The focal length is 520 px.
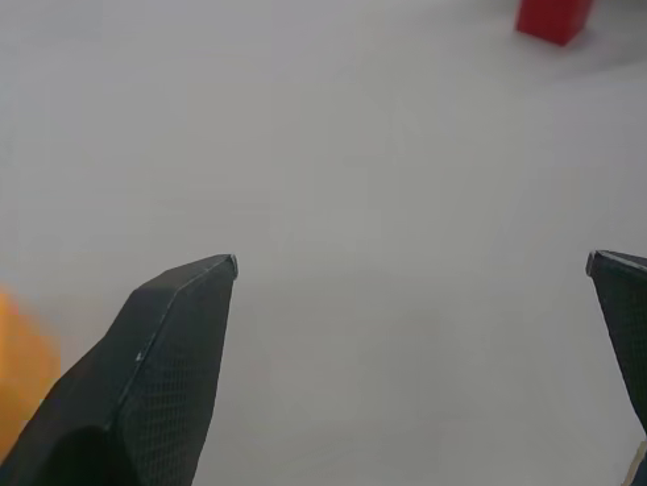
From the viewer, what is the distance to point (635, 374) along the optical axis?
0.081m

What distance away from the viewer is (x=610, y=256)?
94 millimetres

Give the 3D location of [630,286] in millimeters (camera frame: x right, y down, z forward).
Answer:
(52, 7, 84)

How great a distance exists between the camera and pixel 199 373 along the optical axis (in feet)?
0.261

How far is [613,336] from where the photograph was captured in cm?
9.0

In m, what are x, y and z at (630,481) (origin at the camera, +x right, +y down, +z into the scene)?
(0.077, 0.060, 0.126)

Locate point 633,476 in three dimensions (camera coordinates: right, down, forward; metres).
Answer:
(0.078, 0.059, 0.126)

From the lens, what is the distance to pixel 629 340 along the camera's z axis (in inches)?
3.30

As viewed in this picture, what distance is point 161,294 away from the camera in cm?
7.5

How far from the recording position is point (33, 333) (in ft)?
0.476

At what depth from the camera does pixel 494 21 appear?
0.904 ft

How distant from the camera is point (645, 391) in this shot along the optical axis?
7.8 centimetres
